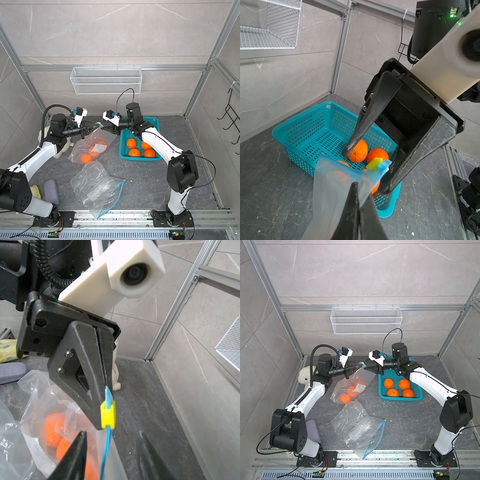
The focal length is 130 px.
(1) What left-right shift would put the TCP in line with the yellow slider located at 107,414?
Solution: left 0.5 cm
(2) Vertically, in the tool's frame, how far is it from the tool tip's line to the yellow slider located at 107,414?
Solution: up 2.0 cm
